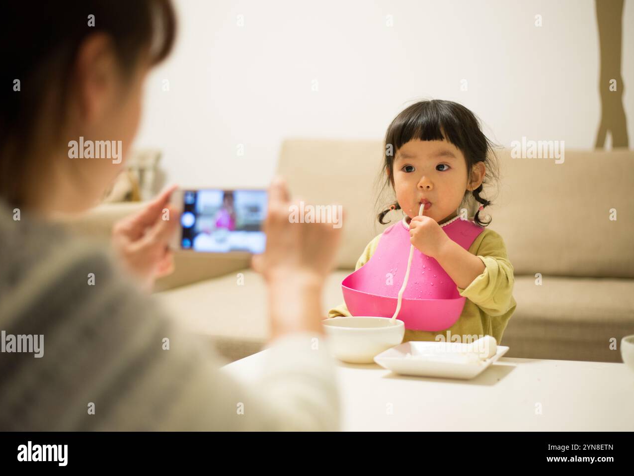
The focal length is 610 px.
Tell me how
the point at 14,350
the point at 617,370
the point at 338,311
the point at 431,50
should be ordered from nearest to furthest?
the point at 14,350 < the point at 617,370 < the point at 338,311 < the point at 431,50

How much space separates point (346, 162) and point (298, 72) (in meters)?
0.66

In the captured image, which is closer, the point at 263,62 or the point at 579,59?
the point at 579,59

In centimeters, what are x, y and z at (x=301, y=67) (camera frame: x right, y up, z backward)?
(-7, 80, -286)

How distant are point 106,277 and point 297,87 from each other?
2634mm

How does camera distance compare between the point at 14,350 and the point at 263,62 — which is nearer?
the point at 14,350

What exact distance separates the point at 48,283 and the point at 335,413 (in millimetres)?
203

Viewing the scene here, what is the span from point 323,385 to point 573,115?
237 centimetres

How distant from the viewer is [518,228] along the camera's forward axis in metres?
2.21

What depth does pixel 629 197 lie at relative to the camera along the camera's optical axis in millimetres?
2167

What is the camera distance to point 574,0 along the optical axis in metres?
2.44

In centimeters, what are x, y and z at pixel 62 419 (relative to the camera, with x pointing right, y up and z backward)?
(-13, -10, -32)

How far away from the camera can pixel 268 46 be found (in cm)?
292

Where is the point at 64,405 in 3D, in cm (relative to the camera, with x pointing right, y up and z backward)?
(-13, -9, -32)

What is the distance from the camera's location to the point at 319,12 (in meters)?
2.82

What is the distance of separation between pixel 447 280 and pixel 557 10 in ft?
5.71

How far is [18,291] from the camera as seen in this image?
1.03ft

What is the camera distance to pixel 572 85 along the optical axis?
2.45 metres

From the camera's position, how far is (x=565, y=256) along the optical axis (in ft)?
7.04

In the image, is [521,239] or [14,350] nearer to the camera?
[14,350]

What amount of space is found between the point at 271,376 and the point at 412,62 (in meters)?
2.42

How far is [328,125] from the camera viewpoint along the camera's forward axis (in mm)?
2809
